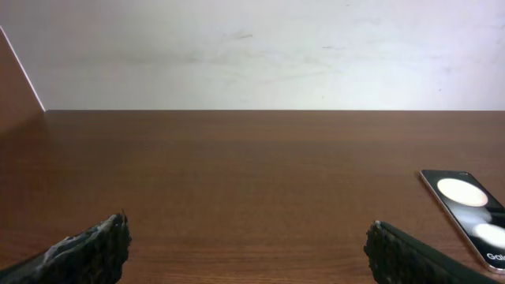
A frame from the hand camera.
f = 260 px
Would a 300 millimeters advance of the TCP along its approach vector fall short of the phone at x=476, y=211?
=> Nope
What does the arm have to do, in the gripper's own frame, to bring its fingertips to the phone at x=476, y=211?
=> The TCP reaches the phone at x=476, y=211 after a tool-frame translation of 0.283 meters right, 0.148 meters down and 0.180 meters forward.
